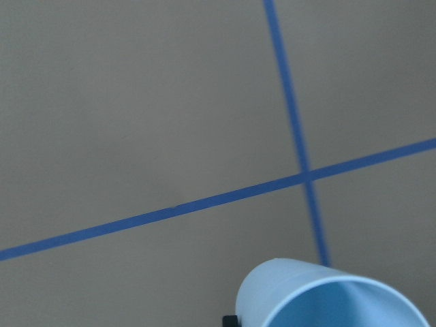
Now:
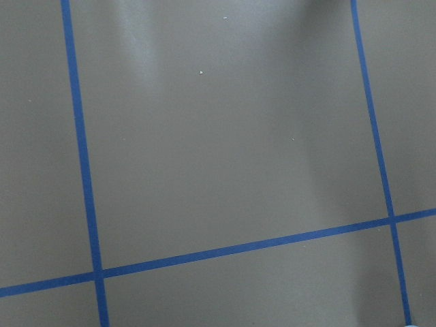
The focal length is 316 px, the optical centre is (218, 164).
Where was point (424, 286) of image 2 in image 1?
out of view
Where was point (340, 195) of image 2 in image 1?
out of view
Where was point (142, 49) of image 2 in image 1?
out of view
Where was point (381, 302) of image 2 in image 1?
out of view
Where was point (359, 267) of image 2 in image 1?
out of view
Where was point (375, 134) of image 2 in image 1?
out of view
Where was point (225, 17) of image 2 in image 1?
out of view
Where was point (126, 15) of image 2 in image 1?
out of view
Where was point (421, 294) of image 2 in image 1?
out of view
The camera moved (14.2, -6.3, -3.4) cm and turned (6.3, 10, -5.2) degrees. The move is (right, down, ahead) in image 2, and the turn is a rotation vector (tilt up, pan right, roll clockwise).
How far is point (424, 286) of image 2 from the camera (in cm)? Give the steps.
In image 1: out of view, so can't triangulate
Depth by eye: about 45.9 cm
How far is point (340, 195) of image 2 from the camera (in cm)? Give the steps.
In image 1: out of view, so can't triangulate
Depth by eye: about 44.1 cm
